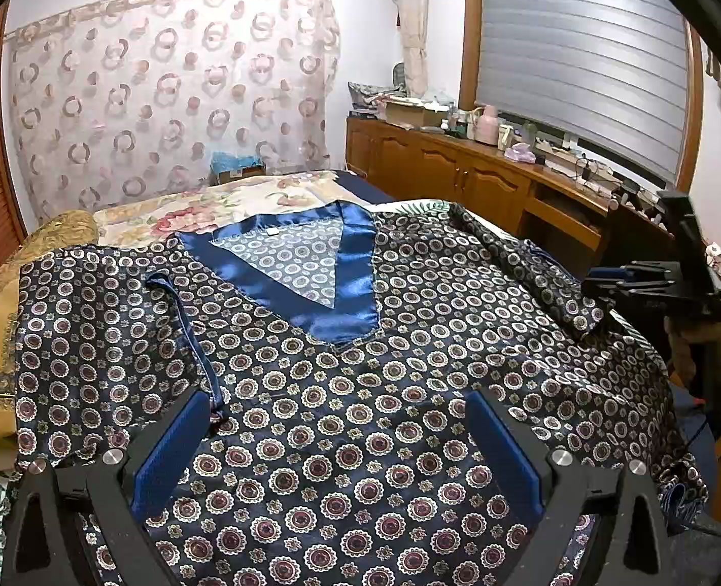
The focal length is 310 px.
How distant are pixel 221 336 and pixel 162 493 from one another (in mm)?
166

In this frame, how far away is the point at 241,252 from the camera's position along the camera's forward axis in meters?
0.311

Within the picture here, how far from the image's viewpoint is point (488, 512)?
0.132 m

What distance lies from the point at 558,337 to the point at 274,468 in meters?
0.267

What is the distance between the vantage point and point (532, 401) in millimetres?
195

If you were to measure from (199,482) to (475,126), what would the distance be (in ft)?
6.390

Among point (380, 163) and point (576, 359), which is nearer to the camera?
point (576, 359)

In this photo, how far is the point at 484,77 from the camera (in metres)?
1.504

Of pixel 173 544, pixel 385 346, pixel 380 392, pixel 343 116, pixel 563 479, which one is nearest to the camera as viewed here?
pixel 563 479

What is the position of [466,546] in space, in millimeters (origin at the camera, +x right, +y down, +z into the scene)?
(59, 129, 116)

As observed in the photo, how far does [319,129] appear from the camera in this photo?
77.61 inches

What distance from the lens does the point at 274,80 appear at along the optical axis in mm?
1630

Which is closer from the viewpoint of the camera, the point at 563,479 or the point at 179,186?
the point at 563,479

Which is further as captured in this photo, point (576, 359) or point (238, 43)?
point (238, 43)

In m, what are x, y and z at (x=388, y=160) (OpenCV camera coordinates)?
(0.187, -0.844, 1.870)

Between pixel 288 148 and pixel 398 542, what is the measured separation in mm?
2194

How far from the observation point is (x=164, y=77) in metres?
1.248

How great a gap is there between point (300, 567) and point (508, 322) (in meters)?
0.250

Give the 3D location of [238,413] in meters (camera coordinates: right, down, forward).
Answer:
(-0.073, 0.072, 0.170)

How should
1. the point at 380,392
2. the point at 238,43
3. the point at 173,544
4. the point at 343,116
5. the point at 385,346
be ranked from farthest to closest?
the point at 343,116, the point at 238,43, the point at 385,346, the point at 380,392, the point at 173,544

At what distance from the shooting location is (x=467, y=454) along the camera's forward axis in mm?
163

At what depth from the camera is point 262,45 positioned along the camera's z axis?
4.750ft

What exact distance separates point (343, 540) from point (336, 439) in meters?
0.060
